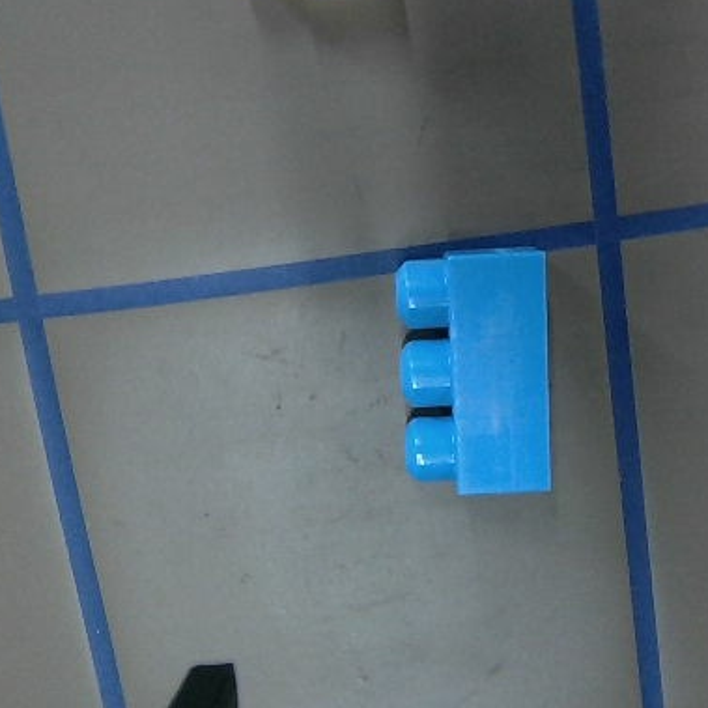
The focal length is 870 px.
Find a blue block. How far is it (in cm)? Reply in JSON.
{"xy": [486, 297], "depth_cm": 33.0}
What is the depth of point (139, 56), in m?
0.339
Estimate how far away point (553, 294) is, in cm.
36.3
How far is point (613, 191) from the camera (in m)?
0.357
